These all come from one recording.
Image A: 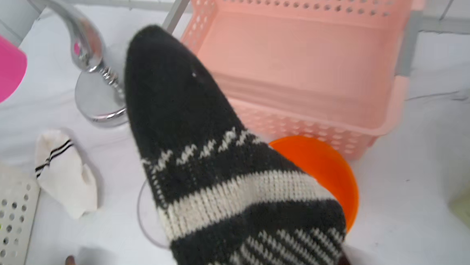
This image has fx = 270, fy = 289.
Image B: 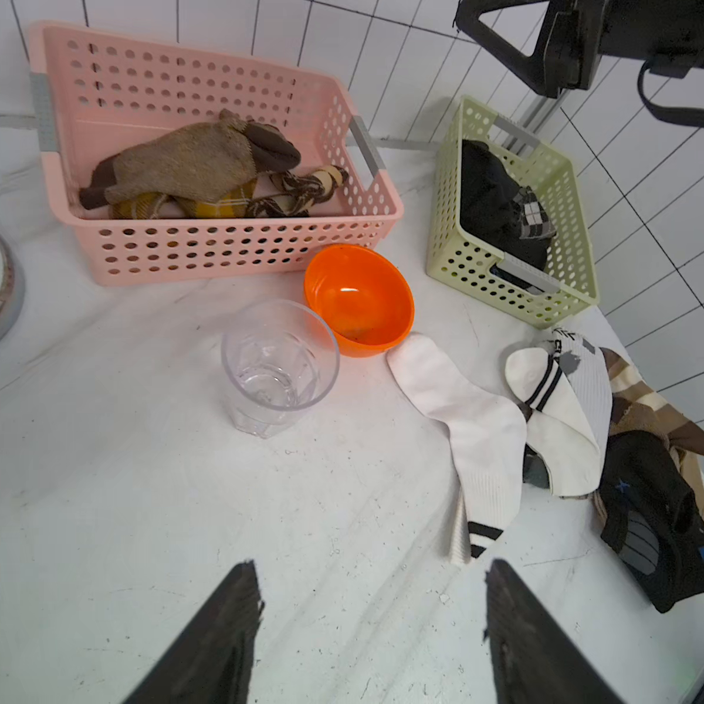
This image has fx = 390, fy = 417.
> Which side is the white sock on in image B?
Right
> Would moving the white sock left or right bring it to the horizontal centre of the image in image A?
Right
